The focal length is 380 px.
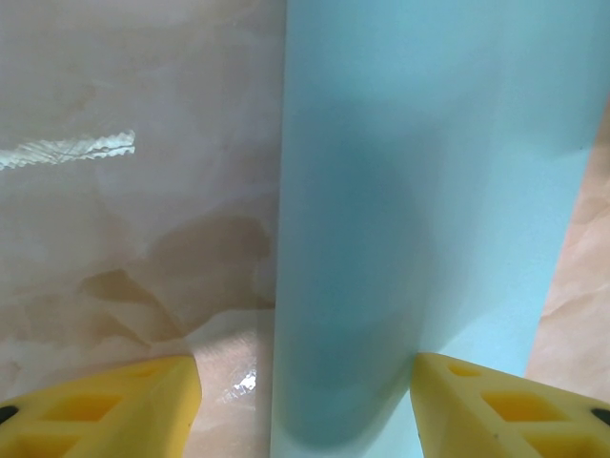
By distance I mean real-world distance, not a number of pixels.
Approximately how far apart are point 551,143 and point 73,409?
0.398 feet

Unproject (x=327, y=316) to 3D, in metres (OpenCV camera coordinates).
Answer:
(0.007, 0.020, 0.089)

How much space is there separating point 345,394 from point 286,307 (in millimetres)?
30

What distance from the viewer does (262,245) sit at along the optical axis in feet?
0.276

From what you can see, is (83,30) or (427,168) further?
(427,168)

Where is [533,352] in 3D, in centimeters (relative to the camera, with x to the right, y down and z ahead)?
(7.6, 3.9, 12.0)

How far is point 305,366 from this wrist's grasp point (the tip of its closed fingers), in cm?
0.1

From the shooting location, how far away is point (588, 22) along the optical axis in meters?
0.085

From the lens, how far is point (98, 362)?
0.084 metres

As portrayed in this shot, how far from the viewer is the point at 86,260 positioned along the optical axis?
0.248ft

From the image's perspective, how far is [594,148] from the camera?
98 mm

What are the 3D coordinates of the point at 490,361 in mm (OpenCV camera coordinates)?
(59, 39, 114)

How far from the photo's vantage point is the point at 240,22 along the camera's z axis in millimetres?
68

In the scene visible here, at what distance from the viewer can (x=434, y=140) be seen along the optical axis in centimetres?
8.1

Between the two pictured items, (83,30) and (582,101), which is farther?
(582,101)

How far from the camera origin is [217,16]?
6.7cm

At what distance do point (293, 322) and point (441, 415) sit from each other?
37 millimetres

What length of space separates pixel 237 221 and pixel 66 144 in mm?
35

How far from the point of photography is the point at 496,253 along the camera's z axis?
0.099 m

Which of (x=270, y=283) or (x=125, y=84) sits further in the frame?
(x=270, y=283)

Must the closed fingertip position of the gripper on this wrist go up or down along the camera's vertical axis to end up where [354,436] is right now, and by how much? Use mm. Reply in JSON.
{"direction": "down", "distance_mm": 23}

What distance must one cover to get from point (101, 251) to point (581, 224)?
12.5 centimetres

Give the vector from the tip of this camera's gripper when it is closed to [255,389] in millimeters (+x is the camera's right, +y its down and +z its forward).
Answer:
(-12, 7, 3)

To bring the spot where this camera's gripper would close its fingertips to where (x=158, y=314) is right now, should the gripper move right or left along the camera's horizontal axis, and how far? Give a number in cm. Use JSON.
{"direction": "left", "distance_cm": 3.2}
